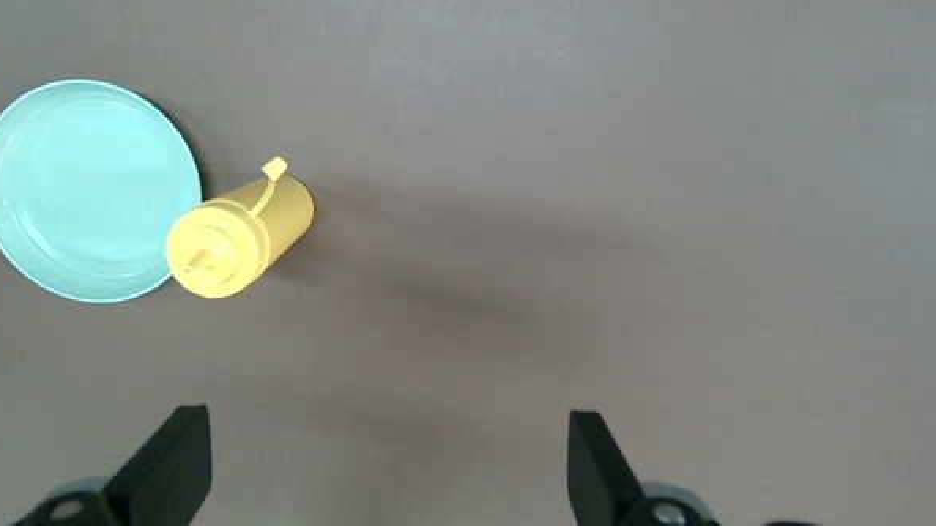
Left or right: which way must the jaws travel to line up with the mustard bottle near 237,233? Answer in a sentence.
It's left for the mustard bottle near 237,233.
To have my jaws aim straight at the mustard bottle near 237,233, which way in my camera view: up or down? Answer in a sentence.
Go up to aim at the mustard bottle near 237,233.
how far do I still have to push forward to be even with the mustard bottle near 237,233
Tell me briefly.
Approx. 231 mm.
